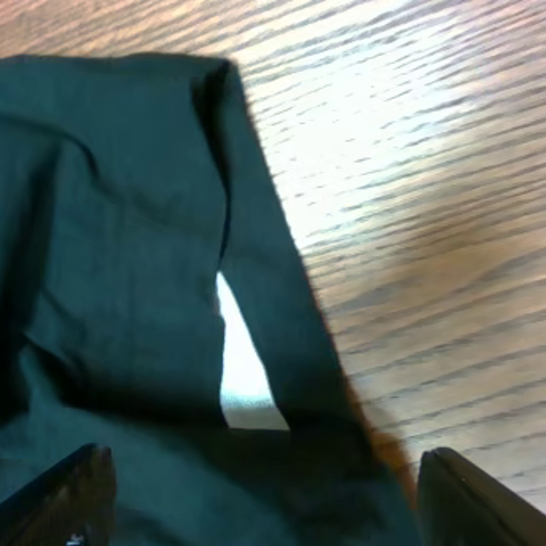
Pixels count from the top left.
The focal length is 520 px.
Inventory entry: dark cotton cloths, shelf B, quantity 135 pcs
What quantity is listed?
The listed quantity is 135 pcs.
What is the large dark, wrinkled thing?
A piece of fabric
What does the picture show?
A dark, folded piece of fabric with a small white patch showing lies on a wood-grain surface, with dark gripper tips at the bottom corners.
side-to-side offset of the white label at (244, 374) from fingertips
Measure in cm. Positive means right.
-0.9
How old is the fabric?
Can't tell from the photo
